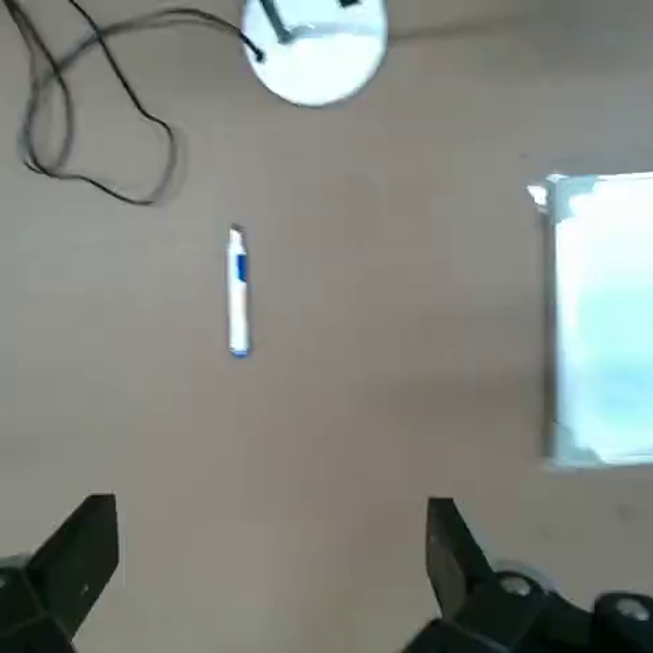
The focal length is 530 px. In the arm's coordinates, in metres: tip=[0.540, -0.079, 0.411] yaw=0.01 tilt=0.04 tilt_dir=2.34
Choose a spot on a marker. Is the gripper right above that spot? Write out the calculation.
Marker: pixel (238, 306)
Going straight down, the gripper lands at: (311, 343)
Error right in the picture ≈ -0.075 m
Error up in the picture ≈ 0.040 m
Picture right, in the arm's axes = (cos(yaw), sin(yaw)) = (cos(0.01), sin(0.01)) = (1.000, 0.010)
Picture up, in the arm's axes = (-sin(yaw), cos(yaw)) = (-0.010, 1.000)
Move = error right · picture right + error up · picture up = -0.075 · (1.000, 0.010) + 0.040 · (-0.010, 1.000) = (-0.075, 0.039) m
New position = tip + move = (0.540, -0.079) + (-0.075, 0.039) = (0.465, -0.040) m
Length of the move = √((-0.075)² + 0.039²) = 0.085 m
Lined up (within 0.02 m)? 0.085 ≥ 0.02, so no
